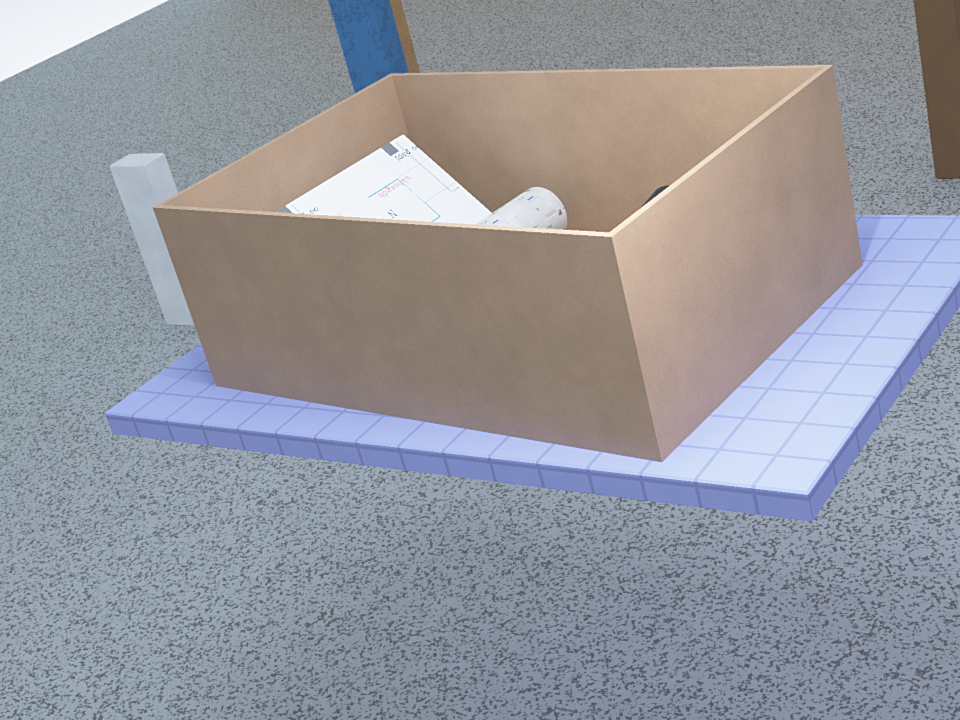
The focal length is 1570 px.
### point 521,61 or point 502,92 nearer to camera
point 502,92

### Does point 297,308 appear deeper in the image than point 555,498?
no

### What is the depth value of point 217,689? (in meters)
2.34

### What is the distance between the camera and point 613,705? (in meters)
2.09

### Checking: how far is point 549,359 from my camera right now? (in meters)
1.42

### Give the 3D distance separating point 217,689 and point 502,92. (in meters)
1.04

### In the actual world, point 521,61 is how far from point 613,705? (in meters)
3.25

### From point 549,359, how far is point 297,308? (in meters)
0.32

